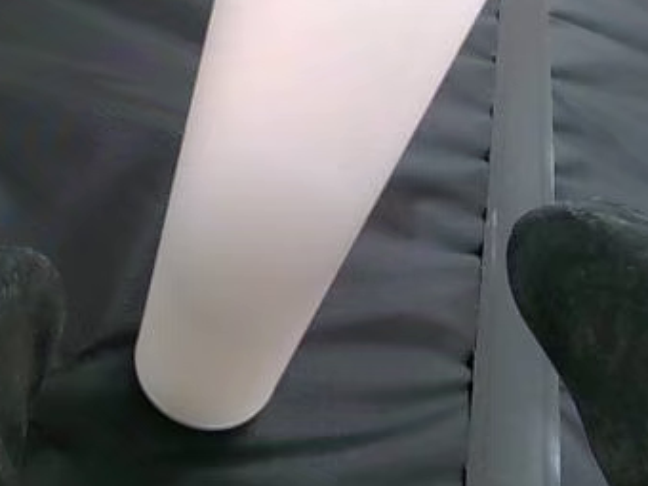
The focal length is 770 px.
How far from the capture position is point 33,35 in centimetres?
20.9

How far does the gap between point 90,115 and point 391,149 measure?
0.111 m

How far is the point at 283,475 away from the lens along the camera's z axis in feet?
0.500

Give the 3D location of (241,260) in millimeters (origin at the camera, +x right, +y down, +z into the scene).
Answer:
(-13, 2, 120)

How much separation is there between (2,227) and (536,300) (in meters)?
0.115

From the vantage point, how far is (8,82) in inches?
7.59

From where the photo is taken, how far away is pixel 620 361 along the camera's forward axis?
0.263 feet

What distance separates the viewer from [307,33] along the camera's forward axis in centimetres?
9.7

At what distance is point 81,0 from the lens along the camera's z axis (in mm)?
230

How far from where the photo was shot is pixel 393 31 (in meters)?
0.098

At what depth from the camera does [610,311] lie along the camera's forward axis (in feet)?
0.270

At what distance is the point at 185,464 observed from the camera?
146 mm

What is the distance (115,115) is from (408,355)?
0.097 meters

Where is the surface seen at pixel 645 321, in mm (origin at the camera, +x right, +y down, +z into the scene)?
(29, 7, 77)

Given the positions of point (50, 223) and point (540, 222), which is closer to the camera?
point (540, 222)

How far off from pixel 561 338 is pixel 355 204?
1.49 inches

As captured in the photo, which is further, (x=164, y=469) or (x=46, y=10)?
(x=46, y=10)

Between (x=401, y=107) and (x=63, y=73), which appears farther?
(x=63, y=73)

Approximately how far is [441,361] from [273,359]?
2.27 inches

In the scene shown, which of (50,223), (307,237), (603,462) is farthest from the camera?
(50,223)

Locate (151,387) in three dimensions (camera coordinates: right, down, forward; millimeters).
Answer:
(-33, 27, 146)

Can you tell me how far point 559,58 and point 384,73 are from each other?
23.8 cm

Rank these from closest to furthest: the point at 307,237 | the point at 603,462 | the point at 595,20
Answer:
the point at 603,462
the point at 307,237
the point at 595,20
